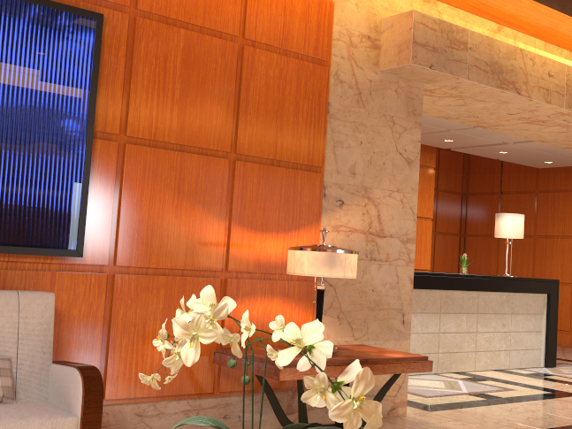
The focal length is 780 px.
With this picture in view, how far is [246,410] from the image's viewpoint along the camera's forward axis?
544 cm

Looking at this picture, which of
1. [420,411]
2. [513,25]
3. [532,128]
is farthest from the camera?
[532,128]

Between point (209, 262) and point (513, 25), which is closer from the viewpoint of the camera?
point (209, 262)

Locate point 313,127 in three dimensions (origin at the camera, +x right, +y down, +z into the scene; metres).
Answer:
(0.20, -0.64, 5.74)

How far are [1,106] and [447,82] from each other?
11.8ft

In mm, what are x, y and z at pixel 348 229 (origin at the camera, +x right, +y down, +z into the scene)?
(483, 115, 6000)

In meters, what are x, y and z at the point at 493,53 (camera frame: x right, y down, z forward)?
(1.75, -1.36, 6.50)

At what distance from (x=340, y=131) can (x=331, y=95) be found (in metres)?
0.28

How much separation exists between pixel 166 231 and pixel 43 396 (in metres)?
1.28

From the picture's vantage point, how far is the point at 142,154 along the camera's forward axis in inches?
194

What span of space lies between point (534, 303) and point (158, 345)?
871cm

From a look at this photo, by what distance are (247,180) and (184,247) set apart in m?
0.66

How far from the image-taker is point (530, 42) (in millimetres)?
7383

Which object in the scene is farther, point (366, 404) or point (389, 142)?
point (389, 142)

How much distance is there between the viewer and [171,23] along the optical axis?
16.7 feet

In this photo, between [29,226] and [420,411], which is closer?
[29,226]

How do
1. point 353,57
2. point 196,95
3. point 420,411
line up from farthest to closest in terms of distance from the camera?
1. point 420,411
2. point 353,57
3. point 196,95

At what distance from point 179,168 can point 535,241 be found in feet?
32.8

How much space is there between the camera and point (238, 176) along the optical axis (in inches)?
211

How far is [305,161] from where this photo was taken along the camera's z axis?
18.7ft

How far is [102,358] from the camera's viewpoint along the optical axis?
189 inches

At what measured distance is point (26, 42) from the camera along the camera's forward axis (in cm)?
447

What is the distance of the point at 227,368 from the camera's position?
5293 mm
